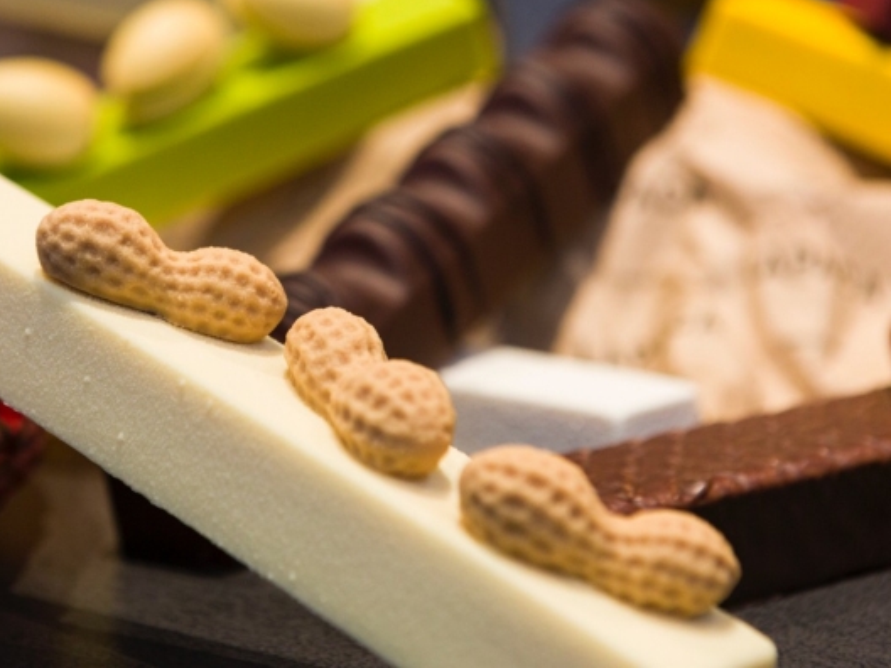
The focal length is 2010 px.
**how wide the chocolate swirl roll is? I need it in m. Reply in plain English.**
For the chocolate swirl roll, the width is 0.029 m.

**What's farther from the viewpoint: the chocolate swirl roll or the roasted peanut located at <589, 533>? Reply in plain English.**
In this photo, of the chocolate swirl roll and the roasted peanut located at <589, 533>, the more distant one is the chocolate swirl roll.

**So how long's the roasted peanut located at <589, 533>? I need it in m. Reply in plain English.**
Taking its longest dimension, the roasted peanut located at <589, 533> measures about 0.036 m.

